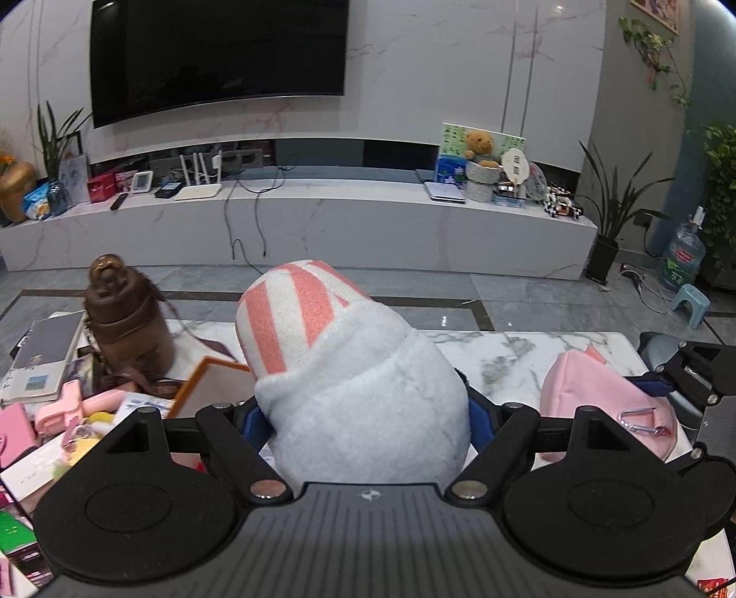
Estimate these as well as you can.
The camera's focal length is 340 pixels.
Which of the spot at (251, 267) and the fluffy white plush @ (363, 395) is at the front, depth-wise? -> the fluffy white plush @ (363, 395)
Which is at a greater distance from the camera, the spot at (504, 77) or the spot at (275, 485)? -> the spot at (504, 77)
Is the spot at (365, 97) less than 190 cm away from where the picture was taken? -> yes
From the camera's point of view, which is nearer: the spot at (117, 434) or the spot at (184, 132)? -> the spot at (117, 434)
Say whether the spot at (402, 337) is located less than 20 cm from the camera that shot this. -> yes
